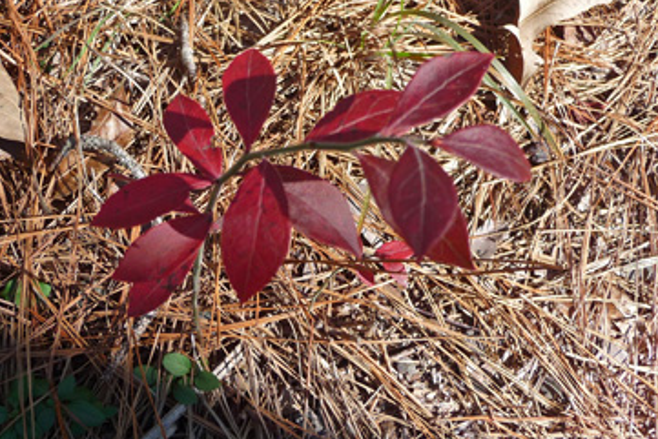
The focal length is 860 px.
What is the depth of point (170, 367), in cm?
35.9
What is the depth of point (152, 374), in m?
0.36
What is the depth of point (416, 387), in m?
0.39
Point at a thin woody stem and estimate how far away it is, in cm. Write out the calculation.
Position in the image: (270, 155)
Edges: (192, 272), (387, 135)
Apparent span = √((387 − 192)² + (272 − 135)²) = 238 px
True span ≈ 8.1 cm
Depth = focal length × true span / apparent span = 860 × 8.1 / 238 = 29.3 cm
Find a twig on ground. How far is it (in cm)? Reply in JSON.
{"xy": [157, 430], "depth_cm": 36.4}
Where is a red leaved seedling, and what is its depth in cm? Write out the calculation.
Position in the image: (305, 192)
Edges: (93, 224), (509, 137)
Apparent span = √((509 − 93)² + (224 − 137)²) = 425 px
True span ≈ 14.5 cm
Depth = focal length × true span / apparent span = 860 × 14.5 / 425 = 29.3 cm
